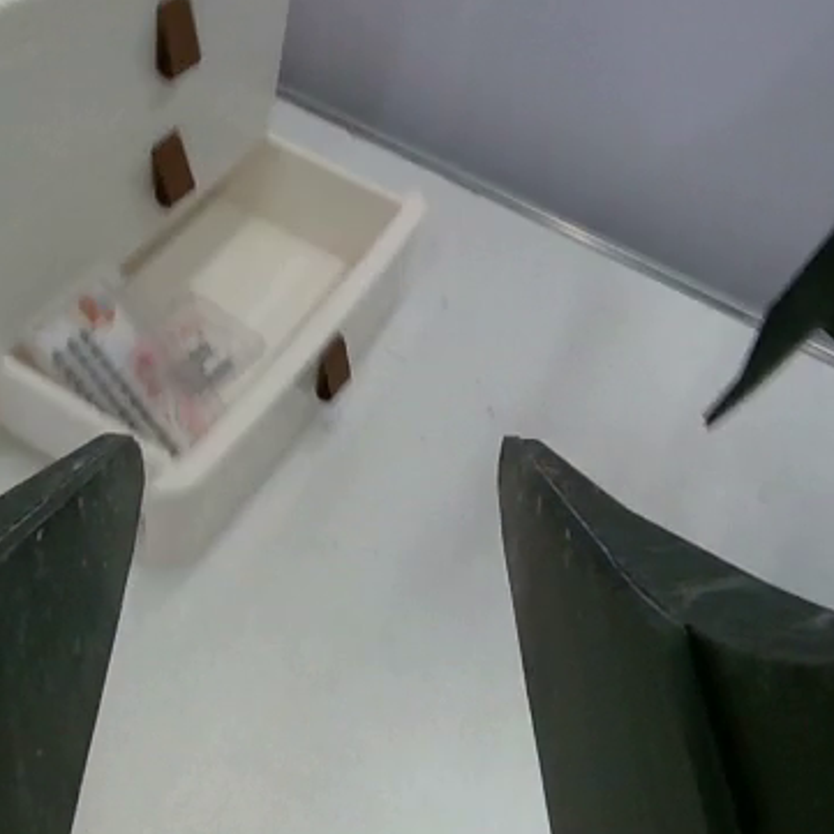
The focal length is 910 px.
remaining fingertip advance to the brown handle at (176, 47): 29.9cm
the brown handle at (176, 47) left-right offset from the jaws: Left by 7.7cm
